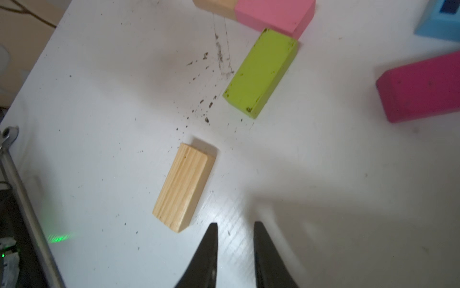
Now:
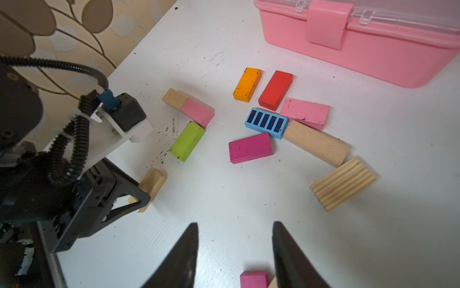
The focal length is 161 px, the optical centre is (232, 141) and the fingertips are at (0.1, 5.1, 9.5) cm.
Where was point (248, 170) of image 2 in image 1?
[432, 135]
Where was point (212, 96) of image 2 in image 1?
out of view
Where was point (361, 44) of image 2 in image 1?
out of view
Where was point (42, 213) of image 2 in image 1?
out of view
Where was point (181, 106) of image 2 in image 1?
[235, 3]
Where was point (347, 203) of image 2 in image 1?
out of view
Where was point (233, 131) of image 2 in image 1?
[374, 46]
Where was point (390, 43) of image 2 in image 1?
out of view
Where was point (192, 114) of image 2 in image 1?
[266, 16]
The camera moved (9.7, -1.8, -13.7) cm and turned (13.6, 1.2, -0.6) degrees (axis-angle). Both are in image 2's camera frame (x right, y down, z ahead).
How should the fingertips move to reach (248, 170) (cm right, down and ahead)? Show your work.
In image 1: (432, 135)
Lens distortion: small
Corrected for the turn = (432, 135) rotated by (-13.6, -1.2, 0.6) degrees = (428, 175)
Shift in x = 428 - 248 = 180 px
Pixels from centre = 428 - 232 = 196 px
Depth = (focal length * move right - pixels from centre * move ahead) / shift = (161 * 9.7 - 196 * (-13.7)) / 180 = (1561.7 - (-2685.2)) / 180 = 4246.9 / 180 = 23.6 cm
Right of the camera ~ 2.2 cm
Down from the camera ~ 3.9 cm
Offset = (right, down, depth) - fingertips = (2.2, 3.9, 23.6) - (0.1, 5.1, 9.5) = (2.1, -1.2, 14.1) cm
Between the fingers? no
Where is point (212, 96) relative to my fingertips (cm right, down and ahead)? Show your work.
In image 1: out of view, so can't triangulate
Estimated depth ~ 30.8 cm
Right of the camera ~ -3.9 cm
Down from the camera ~ -7.9 cm
Offset = (right, down, depth) - fingertips = (-3.9, -7.9, 30.8) - (0.1, 5.1, 9.5) = (-4.0, -13.0, 21.3) cm
Between the fingers? no
